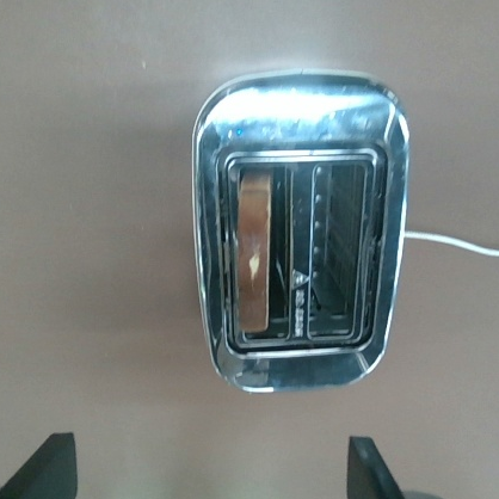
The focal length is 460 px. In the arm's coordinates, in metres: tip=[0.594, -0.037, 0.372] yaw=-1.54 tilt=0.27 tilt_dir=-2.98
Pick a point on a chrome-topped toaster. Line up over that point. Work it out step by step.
Chrome-topped toaster: pixel (300, 109)
Going straight down, the gripper lands at: (220, 261)
Offset right in the picture ≈ 0.056 m
Offset up in the picture ≈ 0.106 m
Picture right, in the arm's axes = (cos(yaw), sin(yaw)) = (cos(-1.54), sin(-1.54)) = (0.031, -1.000)
Picture up, in the arm's axes = (-sin(yaw), cos(yaw)) = (1.000, 0.031)
Move = offset right * picture right + offset up * picture up = 0.056 * (0.031, -1.000) + 0.106 * (1.000, 0.031) = (0.108, -0.053) m
Target = tip + move = (0.594, -0.037) + (0.108, -0.053) = (0.702, -0.090) m
Length of the move = sqrt(0.108^2 + (-0.053)^2) = 0.120 m
Lined up before moving (within 0.02 m)? 0.120 >= 0.02, so no
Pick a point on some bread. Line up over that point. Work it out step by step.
Bread: pixel (252, 252)
Going straight down, the gripper lands at: (220, 261)
Offset right in the picture ≈ 0.023 m
Offset up in the picture ≈ 0.008 m
Picture right, in the arm's axes = (cos(yaw), sin(yaw)) = (cos(-1.54), sin(-1.54)) = (0.031, -1.000)
Picture up, in the arm's axes = (-sin(yaw), cos(yaw)) = (1.000, 0.031)
Move = offset right * picture right + offset up * picture up = 0.023 * (0.031, -1.000) + 0.008 * (1.000, 0.031) = (0.009, -0.023) m
Target = tip + move = (0.594, -0.037) + (0.009, -0.023) = (0.603, -0.060) m
Length of the move = sqrt(0.009^2 + (-0.023)^2) = 0.025 m
Lined up before moving (within 0.02 m)? 0.025 >= 0.02, so no
